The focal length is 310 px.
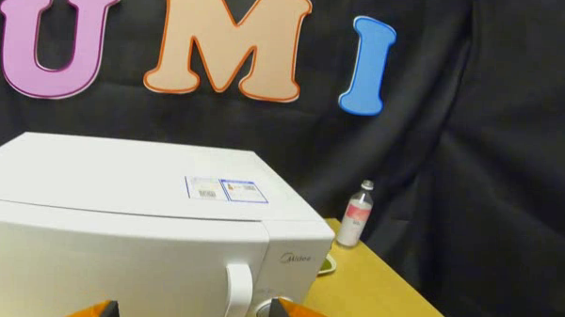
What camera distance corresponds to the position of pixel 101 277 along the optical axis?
197mm

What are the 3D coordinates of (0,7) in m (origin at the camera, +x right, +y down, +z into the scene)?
(-0.604, -0.433, 0.377)

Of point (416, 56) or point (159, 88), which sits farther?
point (416, 56)

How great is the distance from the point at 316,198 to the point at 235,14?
0.533 metres

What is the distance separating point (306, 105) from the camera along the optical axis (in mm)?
680

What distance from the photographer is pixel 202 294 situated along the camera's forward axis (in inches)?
9.40

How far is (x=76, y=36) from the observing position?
1.515 feet

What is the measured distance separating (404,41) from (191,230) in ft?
2.598

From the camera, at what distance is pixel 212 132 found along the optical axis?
616mm

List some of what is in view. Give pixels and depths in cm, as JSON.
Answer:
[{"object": "small bottle", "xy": [356, 214], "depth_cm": 65.2}, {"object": "white microwave oven", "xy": [120, 244], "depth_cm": 19.4}, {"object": "vertical handle", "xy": [234, 312], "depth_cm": 22.3}]

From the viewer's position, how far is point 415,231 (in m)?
0.951

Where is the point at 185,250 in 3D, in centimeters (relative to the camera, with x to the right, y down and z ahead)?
(-7.3, 8.3, 21.6)

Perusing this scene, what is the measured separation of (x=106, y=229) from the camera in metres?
0.188

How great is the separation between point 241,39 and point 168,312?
22.09 inches

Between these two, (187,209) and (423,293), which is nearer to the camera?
(187,209)

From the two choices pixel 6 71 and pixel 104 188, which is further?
pixel 6 71

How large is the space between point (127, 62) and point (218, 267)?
49.6 cm

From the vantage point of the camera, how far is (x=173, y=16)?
0.508 m
